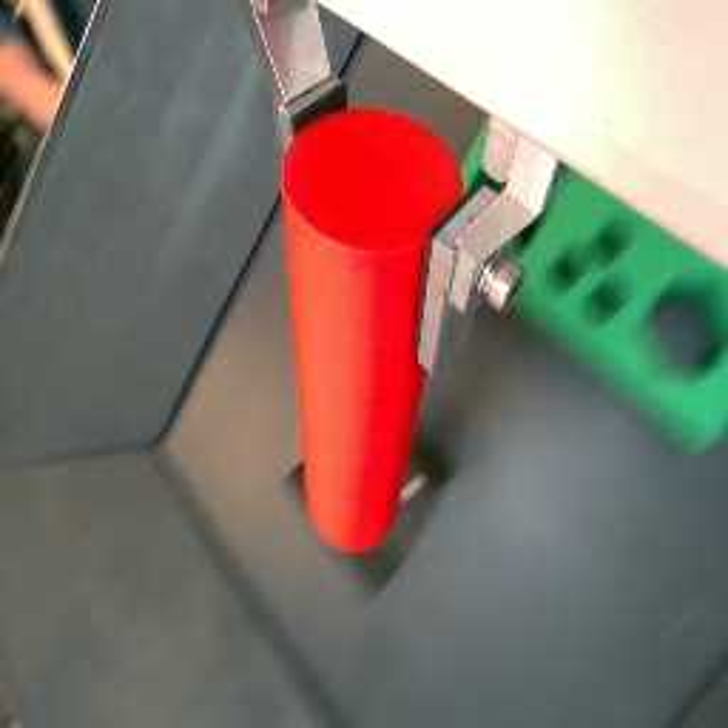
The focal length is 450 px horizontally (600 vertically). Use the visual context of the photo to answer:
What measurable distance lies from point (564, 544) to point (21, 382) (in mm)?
574

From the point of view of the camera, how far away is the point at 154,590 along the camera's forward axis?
470mm

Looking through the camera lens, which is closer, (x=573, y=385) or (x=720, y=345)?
(x=720, y=345)

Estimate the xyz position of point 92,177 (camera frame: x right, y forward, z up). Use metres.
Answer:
(-0.271, 0.452, 0.144)

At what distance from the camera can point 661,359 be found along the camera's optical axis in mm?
345

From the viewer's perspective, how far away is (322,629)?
0.45 meters

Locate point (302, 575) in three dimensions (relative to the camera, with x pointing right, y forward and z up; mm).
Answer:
(-55, 462, -166)

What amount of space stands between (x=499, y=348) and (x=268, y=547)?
0.29 m

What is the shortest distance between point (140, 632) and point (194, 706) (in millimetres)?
81

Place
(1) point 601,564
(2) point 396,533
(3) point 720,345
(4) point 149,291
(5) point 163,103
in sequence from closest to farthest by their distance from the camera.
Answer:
(3) point 720,345, (1) point 601,564, (2) point 396,533, (5) point 163,103, (4) point 149,291

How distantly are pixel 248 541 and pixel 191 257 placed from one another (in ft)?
0.81

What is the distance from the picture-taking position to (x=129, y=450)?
544 millimetres

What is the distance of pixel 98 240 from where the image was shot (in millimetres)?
469

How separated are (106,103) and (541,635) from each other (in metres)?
0.55

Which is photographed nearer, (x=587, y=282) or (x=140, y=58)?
(x=587, y=282)

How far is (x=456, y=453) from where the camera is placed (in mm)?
406

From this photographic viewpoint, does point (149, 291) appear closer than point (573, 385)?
No

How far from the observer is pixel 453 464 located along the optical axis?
1.335 feet

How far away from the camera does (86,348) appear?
1.635 ft

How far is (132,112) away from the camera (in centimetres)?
44.3

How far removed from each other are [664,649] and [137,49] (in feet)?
1.98

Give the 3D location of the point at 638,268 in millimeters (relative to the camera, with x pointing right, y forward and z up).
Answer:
(201, 313, 51)

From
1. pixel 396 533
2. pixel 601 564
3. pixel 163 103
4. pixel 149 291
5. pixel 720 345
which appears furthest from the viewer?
pixel 149 291
